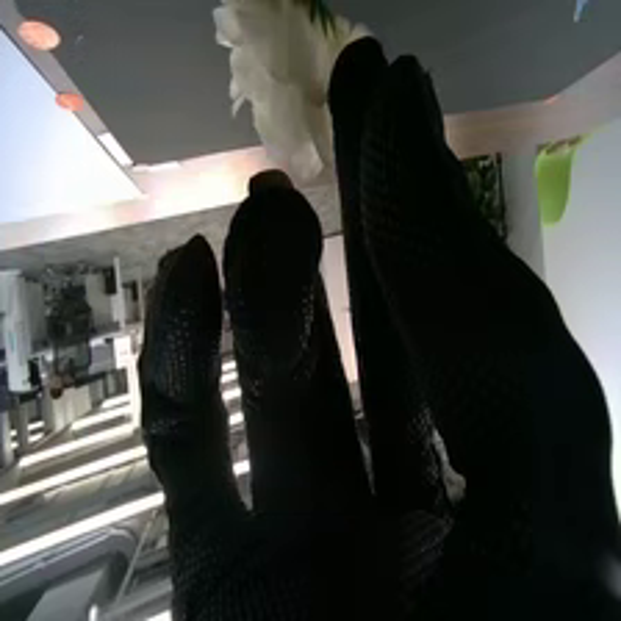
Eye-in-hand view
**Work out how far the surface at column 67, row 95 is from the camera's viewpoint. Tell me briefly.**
Roughly 16.2 cm.

